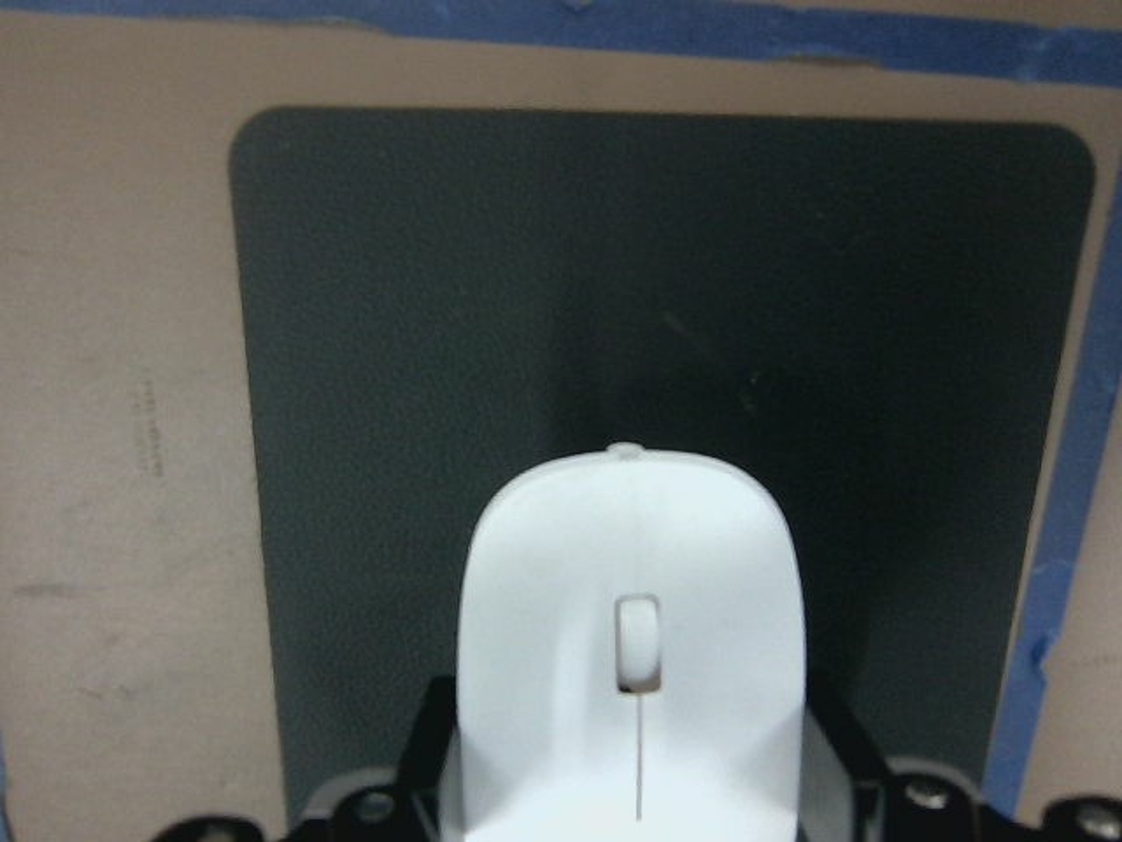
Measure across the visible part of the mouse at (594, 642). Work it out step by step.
Actual size ≈ 5.7 cm
Opposite edges: (458, 642), (803, 642)
Size in pixels = 803 - 458 = 345 px
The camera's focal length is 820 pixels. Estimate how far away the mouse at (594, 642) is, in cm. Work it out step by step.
Distance from the camera = focal length × actual size / size in pixels = 820 × 5.7 / 345 = 13.5 cm
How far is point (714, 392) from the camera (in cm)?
16.5
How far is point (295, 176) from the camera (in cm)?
15.2
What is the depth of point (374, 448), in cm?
16.6
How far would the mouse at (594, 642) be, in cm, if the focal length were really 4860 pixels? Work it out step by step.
Distance from the camera = focal length × actual size / size in pixels = 4860 × 5.7 / 345 = 80.3 cm
